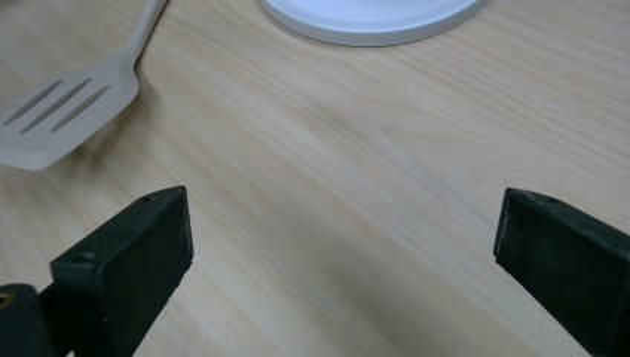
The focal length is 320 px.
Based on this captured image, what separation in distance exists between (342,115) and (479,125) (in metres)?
0.083

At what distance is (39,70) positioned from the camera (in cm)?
25.9

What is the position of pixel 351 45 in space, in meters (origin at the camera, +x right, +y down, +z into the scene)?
(0.026, -0.094, 0.228)

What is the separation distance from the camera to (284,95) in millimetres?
220

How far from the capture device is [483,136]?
0.630ft

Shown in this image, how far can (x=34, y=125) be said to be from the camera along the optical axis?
0.191m

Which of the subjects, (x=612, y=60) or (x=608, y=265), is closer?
(x=608, y=265)

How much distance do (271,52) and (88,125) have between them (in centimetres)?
12.7

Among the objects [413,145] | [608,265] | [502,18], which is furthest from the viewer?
[502,18]

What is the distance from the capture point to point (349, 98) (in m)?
0.213

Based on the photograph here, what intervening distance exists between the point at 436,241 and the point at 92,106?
217 millimetres

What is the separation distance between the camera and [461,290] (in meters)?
0.162

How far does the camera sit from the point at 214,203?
19.5cm

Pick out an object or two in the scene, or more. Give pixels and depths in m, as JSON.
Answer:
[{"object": "slotted spatula", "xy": [60, 112], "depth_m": 0.194}]

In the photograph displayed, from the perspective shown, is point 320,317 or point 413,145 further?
point 413,145

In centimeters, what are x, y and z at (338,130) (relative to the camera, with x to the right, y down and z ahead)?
(1.5, -3.0, 20.5)

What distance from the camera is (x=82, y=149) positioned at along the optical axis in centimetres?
22.3

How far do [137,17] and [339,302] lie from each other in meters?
0.263
